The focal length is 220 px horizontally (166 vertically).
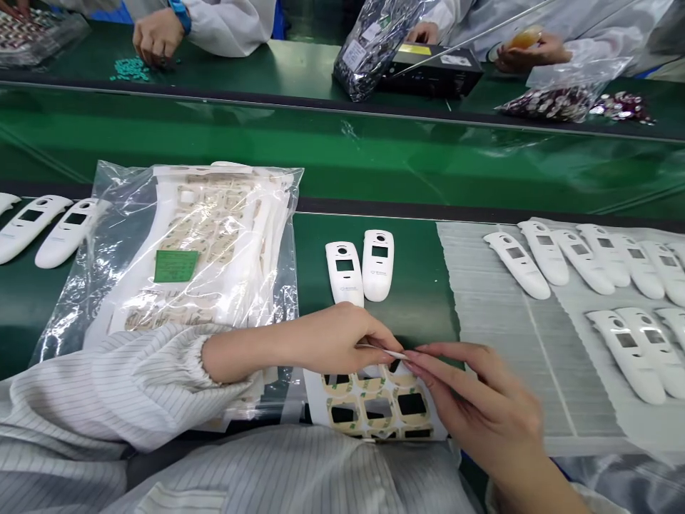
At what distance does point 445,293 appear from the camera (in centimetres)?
32.9

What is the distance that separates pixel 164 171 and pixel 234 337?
0.927 feet

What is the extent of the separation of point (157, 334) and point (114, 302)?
0.122 metres

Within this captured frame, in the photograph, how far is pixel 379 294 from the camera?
0.298 meters

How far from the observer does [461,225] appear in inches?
15.02

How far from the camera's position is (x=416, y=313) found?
31.0 centimetres

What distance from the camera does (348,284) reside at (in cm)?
29.3

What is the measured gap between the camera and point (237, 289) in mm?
257

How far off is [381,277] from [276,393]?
0.687 ft

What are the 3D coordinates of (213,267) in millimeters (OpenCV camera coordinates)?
(-155, 16, 252)

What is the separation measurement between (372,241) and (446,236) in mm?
123

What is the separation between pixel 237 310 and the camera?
24.8 centimetres

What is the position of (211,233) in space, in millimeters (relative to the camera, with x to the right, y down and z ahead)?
(-171, -40, 271)

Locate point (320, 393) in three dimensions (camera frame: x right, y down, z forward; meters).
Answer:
(-0.021, 0.171, 0.212)

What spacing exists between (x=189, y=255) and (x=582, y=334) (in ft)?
1.698

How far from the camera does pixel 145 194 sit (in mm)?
294

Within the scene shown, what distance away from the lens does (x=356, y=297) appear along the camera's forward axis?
293 mm

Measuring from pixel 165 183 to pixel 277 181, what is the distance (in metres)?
0.150
